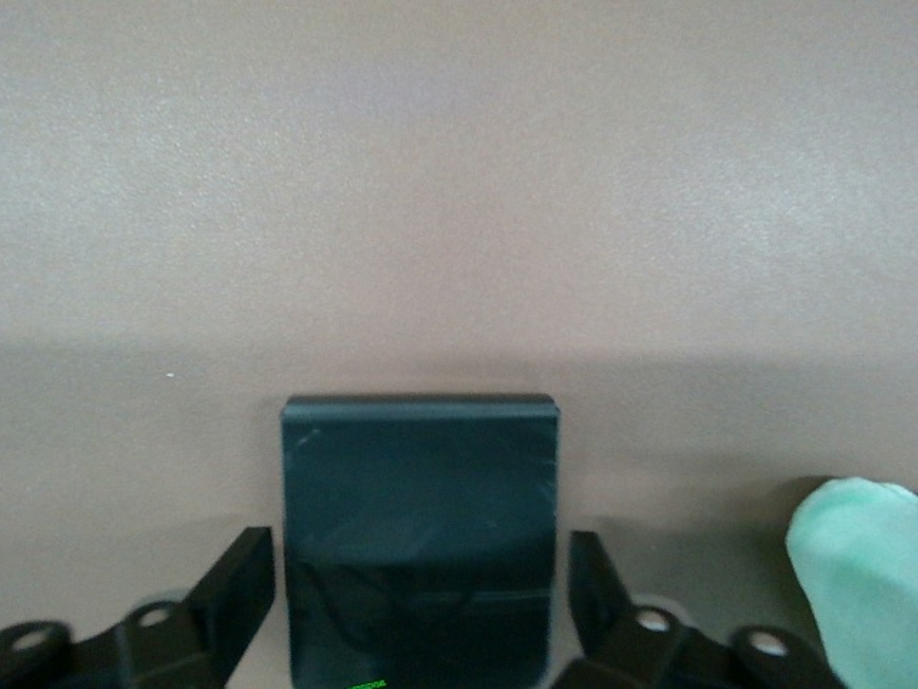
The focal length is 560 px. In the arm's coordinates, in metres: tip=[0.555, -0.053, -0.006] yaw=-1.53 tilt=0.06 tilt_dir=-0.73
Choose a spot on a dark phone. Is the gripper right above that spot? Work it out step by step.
Dark phone: at (420, 490)
Where the gripper would land: (425, 548)
Error right in the image ≈ 0.000 m
Error up in the image ≈ 0.027 m
Image right, in the arm's axes = (cos(yaw), sin(yaw)) = (cos(-1.53), sin(-1.53)) = (0.041, -0.999)
Image up, in the arm's axes = (-sin(yaw), cos(yaw)) = (0.999, 0.041)
Move = error right × image right + error up × image up = 0.000 × (0.041, -0.999) + 0.027 × (0.999, 0.041) = (0.027, 0.001) m
New position = tip + move = (0.555, -0.053) + (0.027, 0.001) = (0.582, -0.052) m
Length of the move = √(0.027² + 0.001²) = 0.027 m
Lined up (within 0.02 m)? 0.027 ≥ 0.02, so no
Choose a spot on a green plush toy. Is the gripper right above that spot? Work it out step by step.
Green plush toy: at (858, 576)
Where the gripper would land: (425, 548)
Error right in the image ≈ 0.109 m
Error up in the image ≈ 0.003 m
Image right, in the arm's axes = (cos(yaw), sin(yaw)) = (cos(-1.53), sin(-1.53)) = (0.041, -0.999)
Image up, in the arm's axes = (-sin(yaw), cos(yaw)) = (0.999, 0.041)
Move = error right × image right + error up × image up = 0.109 × (0.041, -0.999) + 0.003 × (0.999, 0.041) = (0.007, -0.109) m
New position = tip + move = (0.555, -0.053) + (0.007, -0.109) = (0.562, -0.162) m
Length of the move = √(0.007² + (-0.109)²) = 0.109 m
Lined up (within 0.02 m)? 0.109 ≥ 0.02, so no
